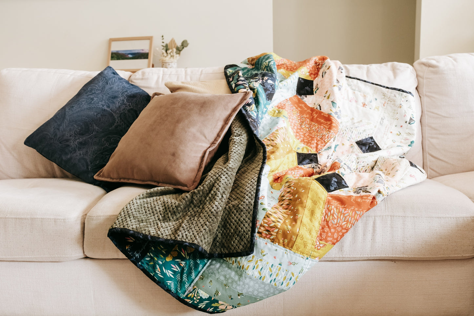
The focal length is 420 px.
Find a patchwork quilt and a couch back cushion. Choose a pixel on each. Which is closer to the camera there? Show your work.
Patchwork quilt: at (291, 183), depth ≈ 131.0 cm
Couch back cushion: at (394, 81), depth ≈ 174.2 cm
Compare the depths: 131.0 < 174.2
Closer: patchwork quilt
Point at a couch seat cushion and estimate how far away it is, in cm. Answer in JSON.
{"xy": [106, 221], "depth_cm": 124.5}
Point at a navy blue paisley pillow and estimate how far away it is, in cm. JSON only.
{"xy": [90, 126], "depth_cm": 161.8}
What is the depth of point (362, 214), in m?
1.221
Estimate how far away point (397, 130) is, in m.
1.648
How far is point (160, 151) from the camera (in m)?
1.365
